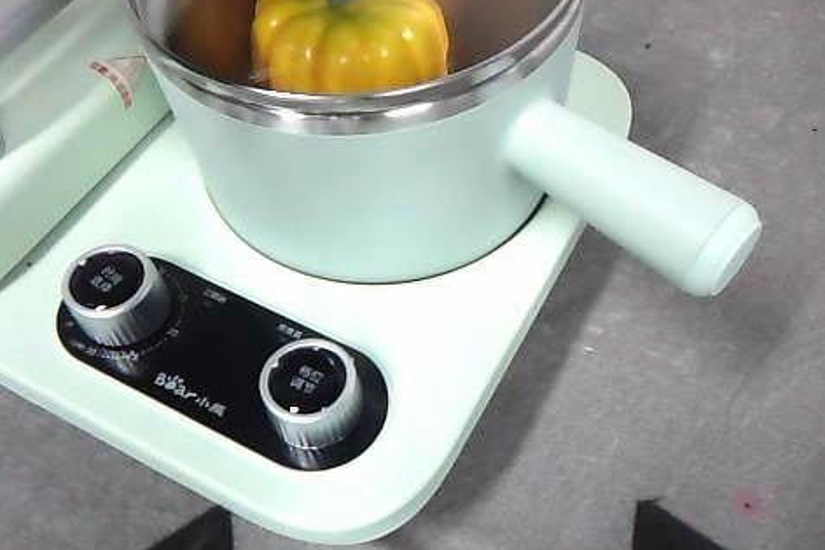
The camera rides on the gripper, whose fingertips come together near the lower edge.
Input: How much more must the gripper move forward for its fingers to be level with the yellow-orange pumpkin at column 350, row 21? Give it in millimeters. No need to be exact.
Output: Around 228 millimeters forward.
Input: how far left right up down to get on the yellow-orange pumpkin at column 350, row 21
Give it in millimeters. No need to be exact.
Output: You'd go 31 millimeters to the left and 77 millimeters up.
